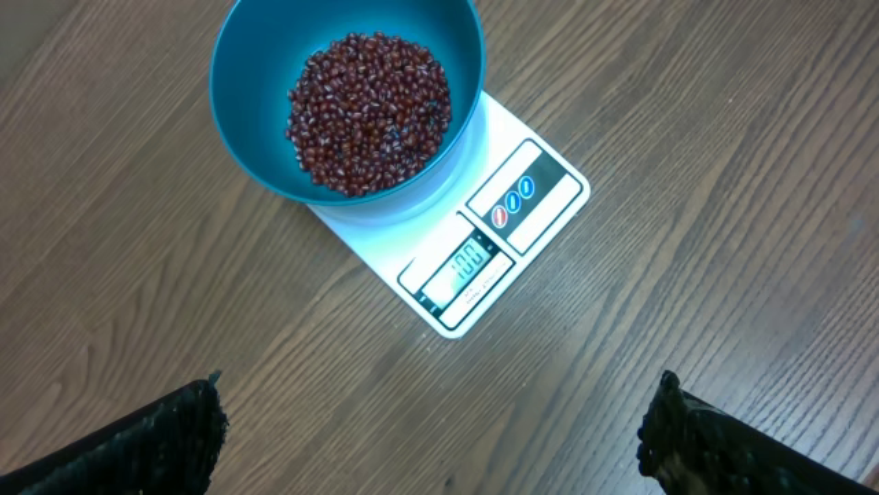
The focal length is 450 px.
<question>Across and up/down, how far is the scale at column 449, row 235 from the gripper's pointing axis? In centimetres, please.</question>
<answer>Right: 1 cm, down: 6 cm.</answer>
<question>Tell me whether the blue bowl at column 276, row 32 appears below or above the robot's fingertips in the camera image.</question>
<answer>Above.</answer>
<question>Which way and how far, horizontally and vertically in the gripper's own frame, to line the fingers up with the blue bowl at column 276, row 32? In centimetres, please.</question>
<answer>Left: 11 cm, up: 7 cm.</answer>
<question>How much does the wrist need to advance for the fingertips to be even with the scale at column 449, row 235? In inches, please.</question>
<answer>9 in.</answer>
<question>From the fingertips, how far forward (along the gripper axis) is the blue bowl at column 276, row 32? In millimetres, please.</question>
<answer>265 mm.</answer>
